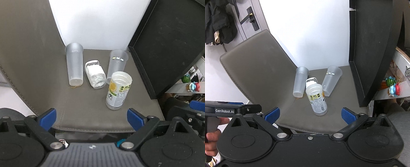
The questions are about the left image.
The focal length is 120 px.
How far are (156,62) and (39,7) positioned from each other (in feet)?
1.64

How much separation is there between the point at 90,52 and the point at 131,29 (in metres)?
0.24

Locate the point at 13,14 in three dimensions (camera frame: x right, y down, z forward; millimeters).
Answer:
(-187, -149, 177)

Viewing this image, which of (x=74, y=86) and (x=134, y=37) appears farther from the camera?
(x=134, y=37)

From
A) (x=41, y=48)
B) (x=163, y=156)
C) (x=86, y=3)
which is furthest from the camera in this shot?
(x=86, y=3)

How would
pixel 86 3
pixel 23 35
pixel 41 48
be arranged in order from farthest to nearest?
pixel 86 3, pixel 41 48, pixel 23 35

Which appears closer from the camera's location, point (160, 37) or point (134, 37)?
point (160, 37)

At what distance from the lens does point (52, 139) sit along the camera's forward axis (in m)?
0.07

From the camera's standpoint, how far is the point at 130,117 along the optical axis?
128 millimetres

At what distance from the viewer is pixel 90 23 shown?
52.4cm

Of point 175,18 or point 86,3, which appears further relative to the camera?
point 86,3

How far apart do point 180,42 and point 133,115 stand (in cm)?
38.4

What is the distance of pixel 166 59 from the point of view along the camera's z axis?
0.43m

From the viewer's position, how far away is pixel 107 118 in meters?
0.39

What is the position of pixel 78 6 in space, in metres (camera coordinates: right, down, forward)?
(-0.097, -0.333, 0.445)

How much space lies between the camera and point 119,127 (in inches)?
14.81

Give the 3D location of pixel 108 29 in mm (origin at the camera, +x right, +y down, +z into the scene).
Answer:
(34, -269, 563)

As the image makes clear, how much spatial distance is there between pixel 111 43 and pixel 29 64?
1.559 ft

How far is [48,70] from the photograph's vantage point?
365mm

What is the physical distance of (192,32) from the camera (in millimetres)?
292

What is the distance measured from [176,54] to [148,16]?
0.840 ft

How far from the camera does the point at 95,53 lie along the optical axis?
59.1 centimetres

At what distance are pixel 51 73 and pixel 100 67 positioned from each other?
18.5 cm
